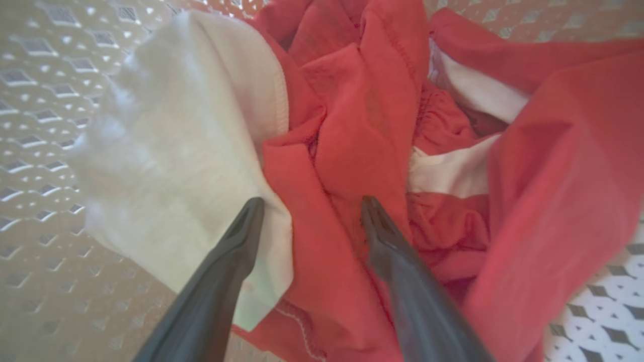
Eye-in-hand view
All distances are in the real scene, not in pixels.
How far apart, point to point, are pixel [93, 291] and pixel [562, 31]? Roughly is fine.
roughly 0.37 meters

Determine whether pixel [562, 31] or pixel [134, 287] is closer to the camera.
pixel [134, 287]

How far does the camera sit from pixel [563, 20]? Roughly is fine.
Roughly 0.18 meters from the viewpoint.

How much distance separates the camera from pixel [121, 293]? Roughly is fine.
Looks like 0.14 meters.

How far is pixel [93, 291] from where the picture was taken? Roughly is fine.
It's roughly 0.13 meters from the lens.

Pixel [63, 230] — depth? Roughly is fine.
Pixel [63, 230] sits about 0.12 meters away.

Let me know whether pixel [69, 224] is farther from the camera than 0.2 meters.
no

